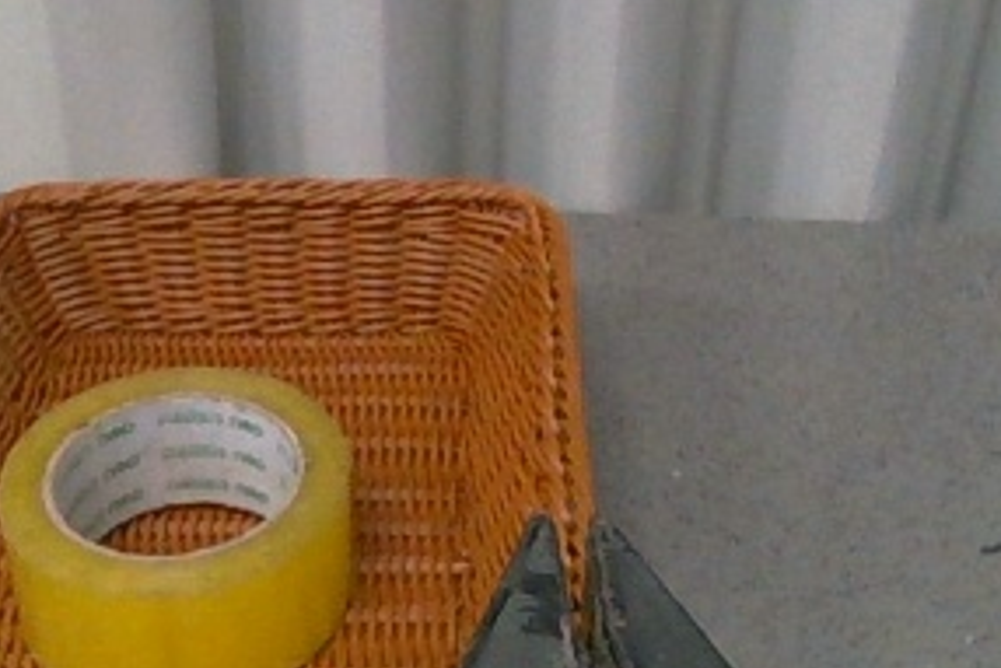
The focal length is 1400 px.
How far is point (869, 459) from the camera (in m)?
0.545
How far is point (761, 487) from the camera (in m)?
0.531
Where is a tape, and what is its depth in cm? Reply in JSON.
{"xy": [194, 631], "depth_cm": 40.2}
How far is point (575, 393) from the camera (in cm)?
47.4
